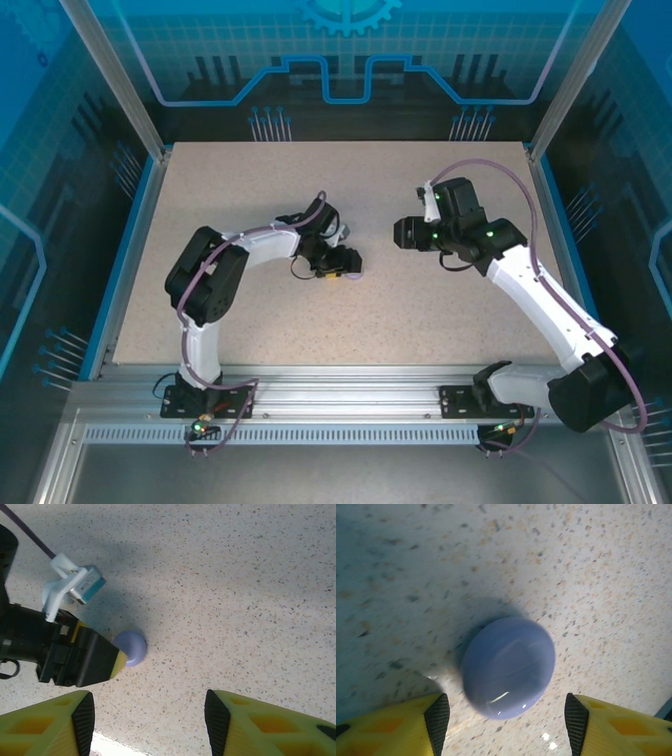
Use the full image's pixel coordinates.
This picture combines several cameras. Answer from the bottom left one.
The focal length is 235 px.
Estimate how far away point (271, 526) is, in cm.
30.1
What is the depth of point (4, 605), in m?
0.210
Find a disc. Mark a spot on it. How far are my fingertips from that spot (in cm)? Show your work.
Where the fingertips would meet: pixel (149, 701), depth ~ 9.3 cm
Disc: pixel (132, 647), depth ~ 30.9 cm
Ahead = object depth - fingertip depth = 30.9 - 9.3 = 21.6 cm
Right of the fingertips ~ -1.9 cm
Down from the fingertips ~ 0.8 cm
Total distance = sqrt(ahead**2 + right**2 + down**2) = sqrt(21.6**2 + (-1.9)**2 + 0.8**2) = 21.7 cm
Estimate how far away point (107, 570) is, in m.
0.376
